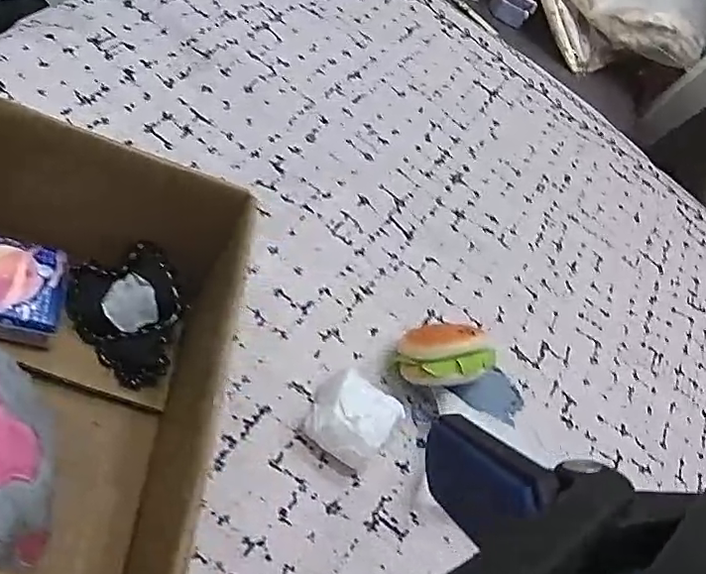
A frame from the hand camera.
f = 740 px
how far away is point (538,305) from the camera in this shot Somewhere near 0.523 m.
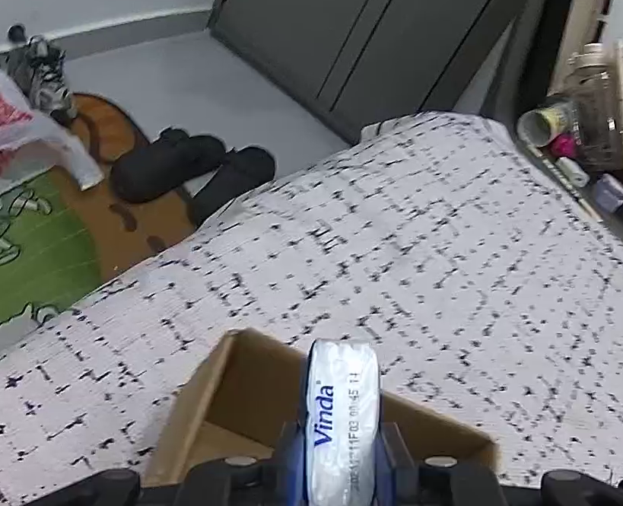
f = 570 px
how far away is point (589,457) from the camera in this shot Somewhere near 0.410 m.
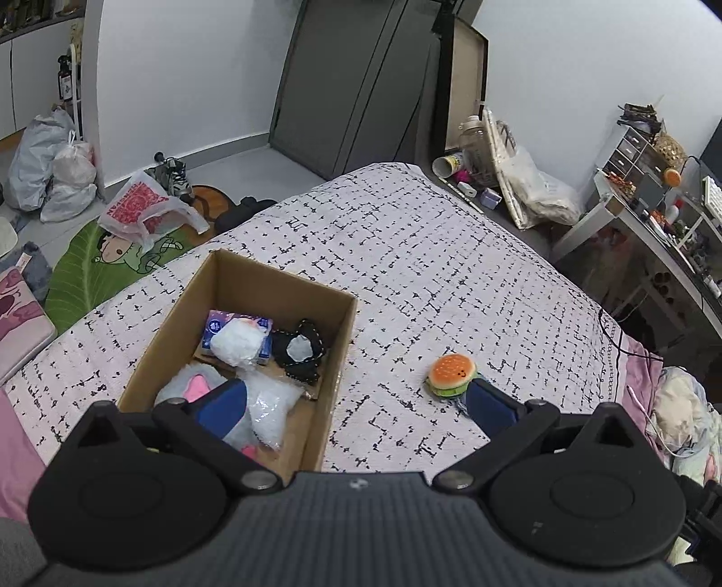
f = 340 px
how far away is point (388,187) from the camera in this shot Somewhere near 0.665 m.
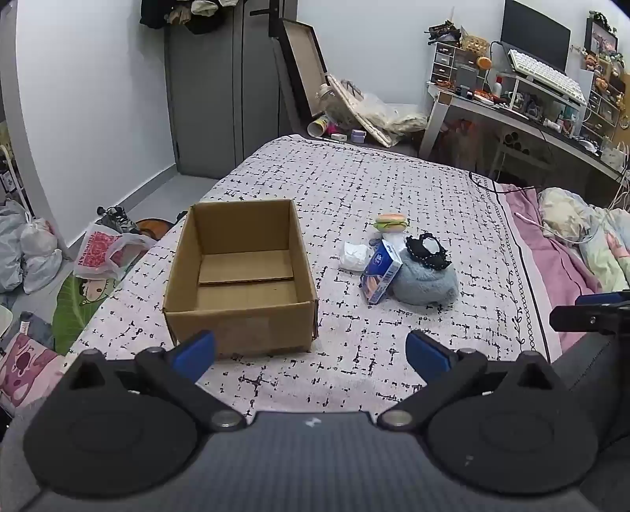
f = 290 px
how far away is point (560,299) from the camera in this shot Somewhere near 0.406 m.
